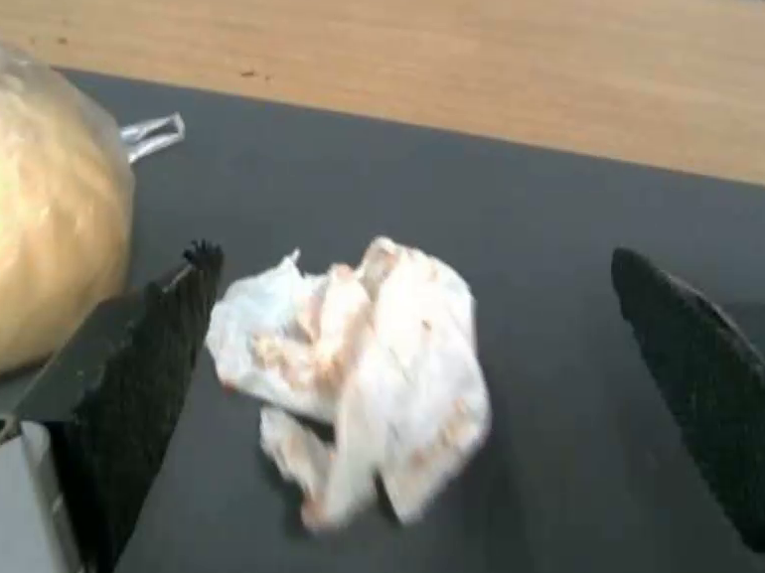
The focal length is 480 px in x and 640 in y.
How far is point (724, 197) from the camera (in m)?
0.251
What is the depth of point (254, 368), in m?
0.148
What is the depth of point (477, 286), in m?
0.192
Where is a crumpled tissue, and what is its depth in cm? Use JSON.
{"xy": [360, 366], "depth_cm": 13.3}
